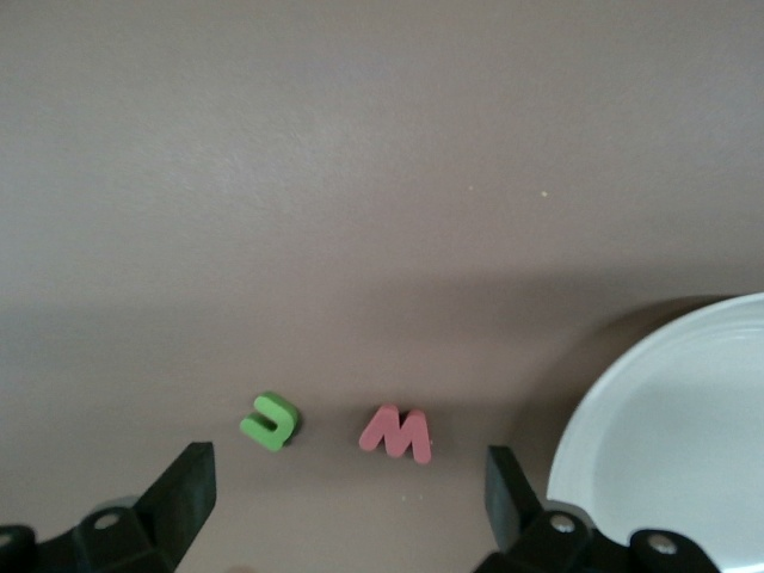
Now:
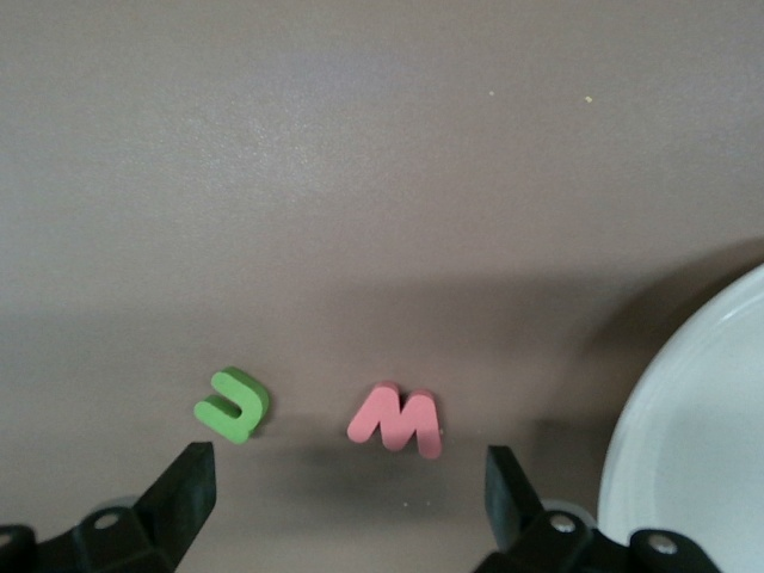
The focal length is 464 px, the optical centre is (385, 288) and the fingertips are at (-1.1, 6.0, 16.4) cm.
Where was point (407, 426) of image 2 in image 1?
[405, 439]
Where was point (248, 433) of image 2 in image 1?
[282, 443]
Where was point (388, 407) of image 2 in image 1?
[390, 424]
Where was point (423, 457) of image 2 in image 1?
[417, 462]
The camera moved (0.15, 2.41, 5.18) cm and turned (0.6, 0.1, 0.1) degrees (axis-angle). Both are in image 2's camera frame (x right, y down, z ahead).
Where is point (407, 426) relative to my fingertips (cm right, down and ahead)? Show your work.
In image 1: (405, 439)
Lens distortion: small
Without the rotation = (405, 439) rotated by (-0.6, -0.1, -0.1) degrees = (405, 444)
Disparity in y = 444 − 426 = 18 px
Pixels from centre = 444 − 288 = 156 px
Depth = (focal length × move down − pixels from centre × move ahead) ÷ disparity = (464 × 2.41 − 156 × 5.18) ÷ 18 = (1118.24 − 808.08) ÷ 18 = 310.16 ÷ 18 = 17.2 cm
Right of the camera = (x − centre x) × depth ÷ focal length = (407 − 385) × 17.2 ÷ 464 = 0.8 cm
Down from the camera = (y − centre y) × depth ÷ focal length = (426 − 288) × 17.2 ÷ 464 = 5.1 cm
From the fingertips = (right, down, depth) − fingertips = (0.8, 5.1, 17.2) − (-1.1, 6.0, 16.4) = (1.9, -0.9, 0.8) cm
Between the fingers? maybe
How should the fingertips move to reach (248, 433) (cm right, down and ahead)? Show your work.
In image 1: (282, 443)
Lens distortion: small
Without the rotation = (282, 443) rotated by (-0.6, -0.1, -0.1) degrees = (281, 449)
Disparity in x = 281 − 248 = 33 px
Pixels from centre = 281 − 385 = -104 px
Depth = (focal length × move right − pixels from centre × move ahead) ÷ disparity = (464 × 0.15 − (-104) × 5.18) ÷ 33 = (69.6 − (-538.72)) ÷ 33 = 608.32 ÷ 33 = 18.4 cm
Right of the camera = (x − centre x) × depth ÷ focal length = (248 − 385) × 18.4 ÷ 464 = -5.4 cm
Down from the camera = (y − centre y) × depth ÷ focal length = (433 − 288) × 18.4 ÷ 464 = 5.8 cm
From the fingertips = (right, down, depth) − fingertips = (-5.4, 5.8, 18.4) − (-1.1, 6.0, 16.4) = (-4.3, -0.2, 2.0) cm
Between the fingers? no
